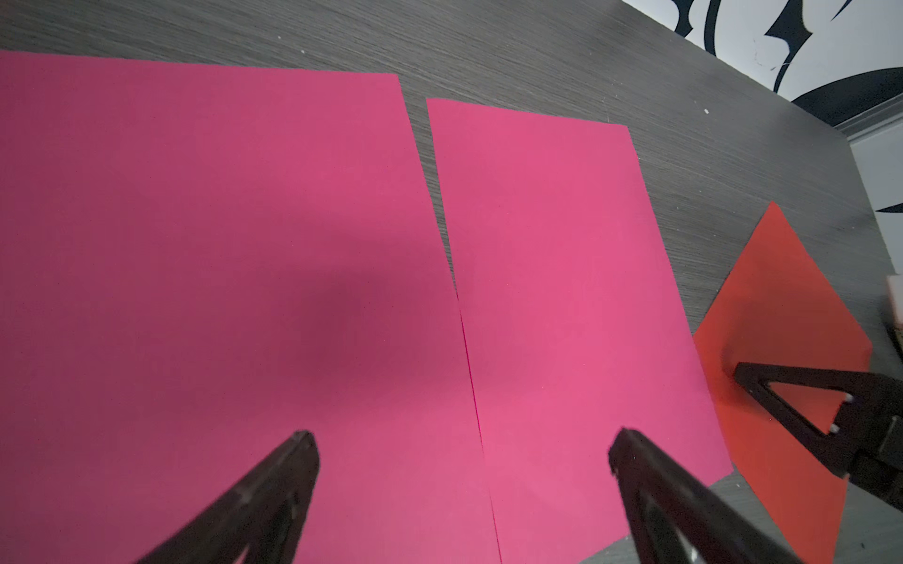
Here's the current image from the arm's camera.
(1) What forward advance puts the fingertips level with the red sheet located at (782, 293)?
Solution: About 23.8 centimeters, forward only.
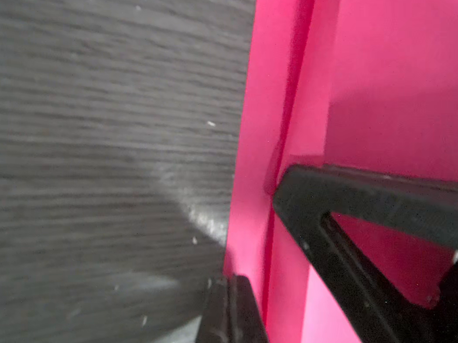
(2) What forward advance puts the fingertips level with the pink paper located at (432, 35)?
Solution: About 3.7 centimeters, forward only.
